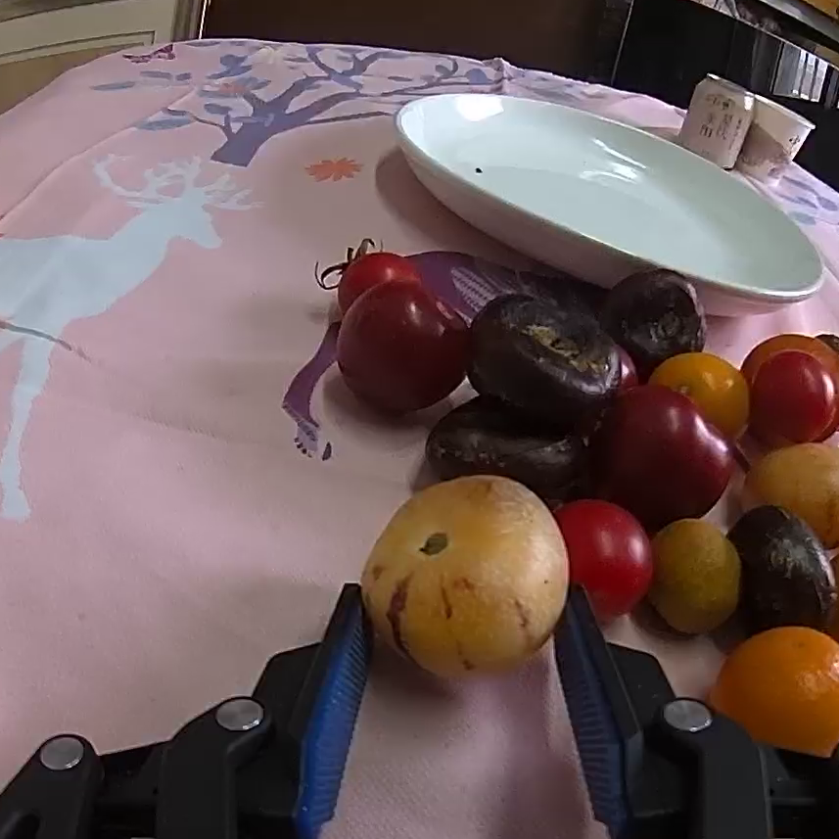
To put the white plate seen at (592, 195) dead centre, is aiming the camera a bit more to the left the correct fix? -> No
If someone at the camera is told to take the rightmost of the two, which do they pick, the small orange seen at (788, 681) or the yellow fruit seen at (467, 571)? -> The small orange
